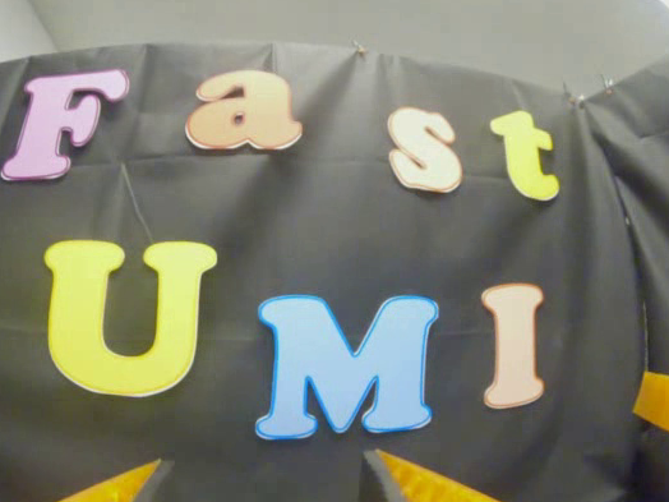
In camera coordinates, pixel (407, 95) has a depth of 1.029 meters.
From the viewpoint, pixel (235, 240) is farther than pixel (176, 359) by approximately 0.113 meters.
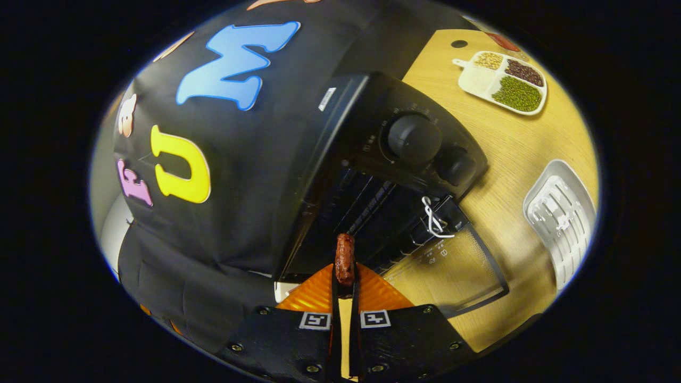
In camera coordinates, pixel (313, 293) has a depth of 0.087 meters.
From the viewpoint, pixel (322, 135) is farther than pixel (372, 302) by approximately 0.028 meters.
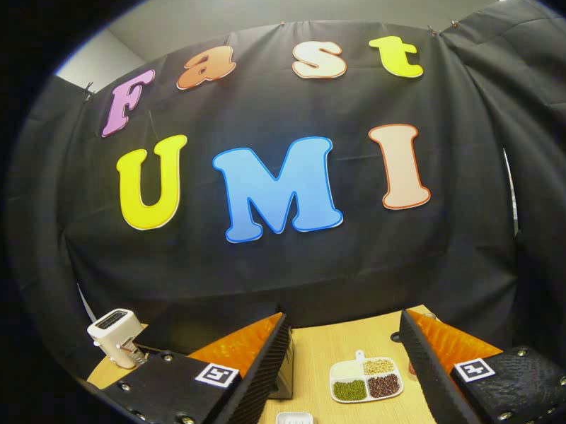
In camera coordinates, pixel (519, 203) has a depth of 0.405 meters.
From the viewpoint, pixel (448, 75) is farther than pixel (509, 130) by approximately 0.132 meters.
